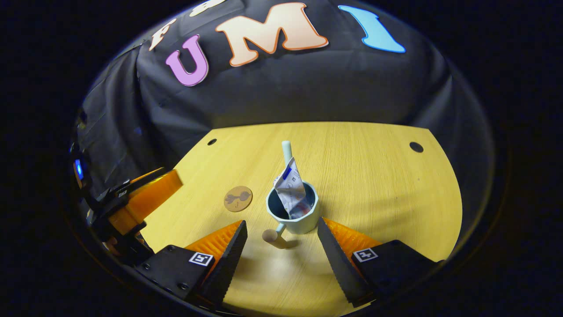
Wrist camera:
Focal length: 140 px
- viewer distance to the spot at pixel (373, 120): 17.7 in
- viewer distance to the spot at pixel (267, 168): 16.6 in
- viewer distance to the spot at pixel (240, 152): 20.8 in
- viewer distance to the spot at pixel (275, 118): 23.3 in
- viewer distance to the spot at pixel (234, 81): 18.4 in
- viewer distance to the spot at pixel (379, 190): 10.5 in
